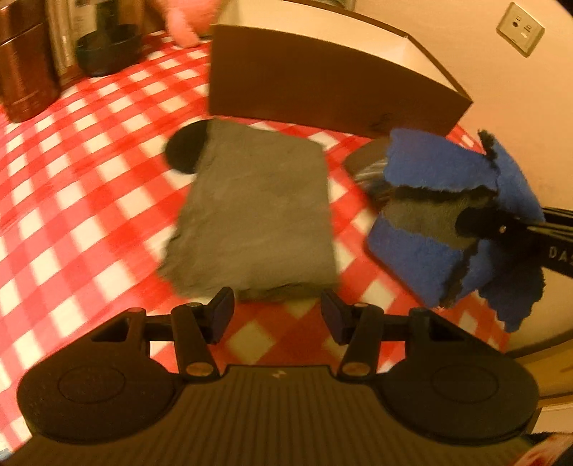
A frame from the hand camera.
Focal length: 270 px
**Question:** Determine the physical width of the folded grey cloth. [inches] Roughly is fine. Digits only.
**Answer:** 5

**Question:** Estimate depth: the red-and-white checked cover. [inches] Roughly is fine. Digits only.
**Answer:** 9

**Question:** Which sits further from the lens, the folded grey cloth or the dark bowl?
**Answer:** dark bowl

